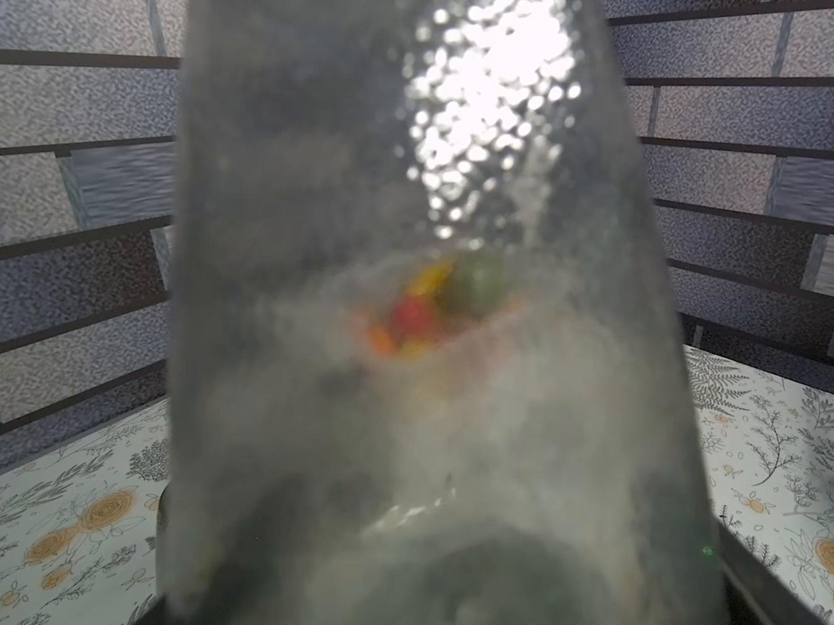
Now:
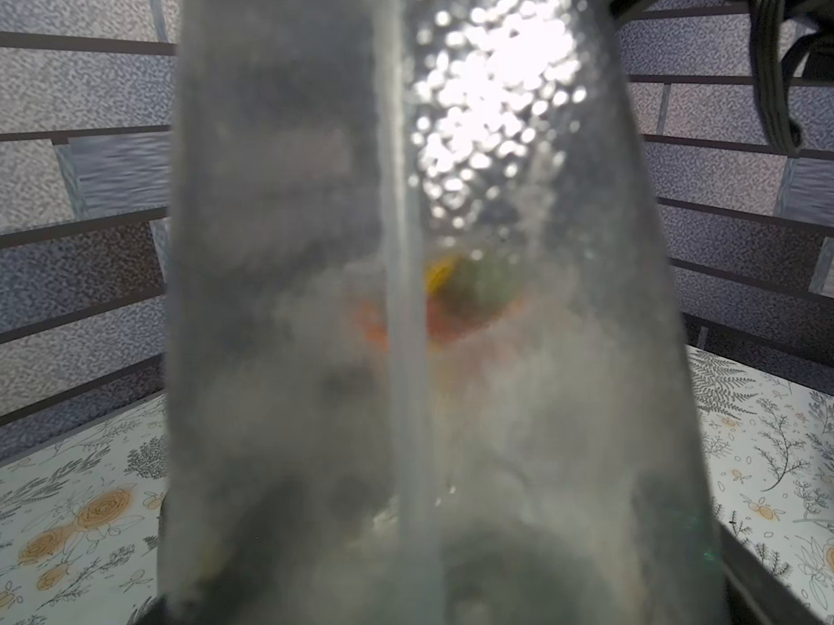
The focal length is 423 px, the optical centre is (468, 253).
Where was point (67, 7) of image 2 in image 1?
[69, 25]
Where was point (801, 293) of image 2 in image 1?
[794, 291]
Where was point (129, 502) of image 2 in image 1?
[131, 504]
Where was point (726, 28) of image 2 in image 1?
[712, 31]
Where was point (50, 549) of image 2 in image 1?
[54, 550]
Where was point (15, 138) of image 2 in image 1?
[20, 152]
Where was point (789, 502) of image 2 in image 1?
[780, 496]
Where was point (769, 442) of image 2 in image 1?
[761, 437]
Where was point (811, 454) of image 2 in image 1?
[803, 449]
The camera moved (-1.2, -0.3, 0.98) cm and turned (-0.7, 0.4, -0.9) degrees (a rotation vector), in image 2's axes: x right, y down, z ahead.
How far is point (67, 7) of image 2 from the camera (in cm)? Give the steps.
In image 1: (69, 25)
Lens distortion: small, but non-square pixels can throw off triangulation
Depth by eye ≈ 42.4 cm
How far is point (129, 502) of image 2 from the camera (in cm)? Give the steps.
In image 1: (131, 504)
Lens distortion: small, but non-square pixels can throw off triangulation
Depth by eye ≈ 39.0 cm
